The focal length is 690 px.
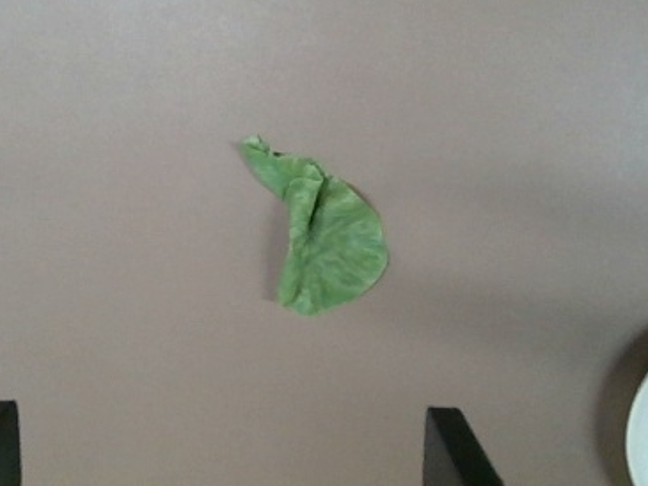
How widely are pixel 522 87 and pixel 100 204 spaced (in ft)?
1.100

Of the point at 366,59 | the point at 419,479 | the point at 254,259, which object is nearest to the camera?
the point at 366,59

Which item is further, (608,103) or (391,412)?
(391,412)

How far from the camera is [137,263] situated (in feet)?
1.791

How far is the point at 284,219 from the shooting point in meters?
0.536

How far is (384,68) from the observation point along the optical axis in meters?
0.508

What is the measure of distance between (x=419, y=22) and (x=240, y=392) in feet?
1.062

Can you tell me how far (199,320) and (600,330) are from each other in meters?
0.311

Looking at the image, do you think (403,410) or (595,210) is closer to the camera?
(595,210)

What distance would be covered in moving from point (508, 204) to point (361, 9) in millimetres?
183

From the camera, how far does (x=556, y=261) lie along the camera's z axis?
540 millimetres

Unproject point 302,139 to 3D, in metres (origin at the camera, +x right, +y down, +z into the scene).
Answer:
(-0.017, -0.080, 0.521)

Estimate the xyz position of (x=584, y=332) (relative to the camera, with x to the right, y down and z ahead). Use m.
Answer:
(0.199, 0.067, 0.552)

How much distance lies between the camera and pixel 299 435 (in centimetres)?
57.7

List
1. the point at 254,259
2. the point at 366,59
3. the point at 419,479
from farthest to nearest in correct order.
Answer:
the point at 419,479 → the point at 254,259 → the point at 366,59

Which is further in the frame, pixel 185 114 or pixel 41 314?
pixel 41 314

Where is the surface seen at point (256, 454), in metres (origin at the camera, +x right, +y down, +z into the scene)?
(-0.057, 0.174, 0.582)

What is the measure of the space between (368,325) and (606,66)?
0.262 metres

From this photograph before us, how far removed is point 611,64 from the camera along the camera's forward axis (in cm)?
50.5

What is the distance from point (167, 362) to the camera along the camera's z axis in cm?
56.5

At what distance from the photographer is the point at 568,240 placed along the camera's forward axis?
21.09 inches

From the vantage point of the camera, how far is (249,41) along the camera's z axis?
1.656 feet

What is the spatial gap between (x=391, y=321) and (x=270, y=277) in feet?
0.331
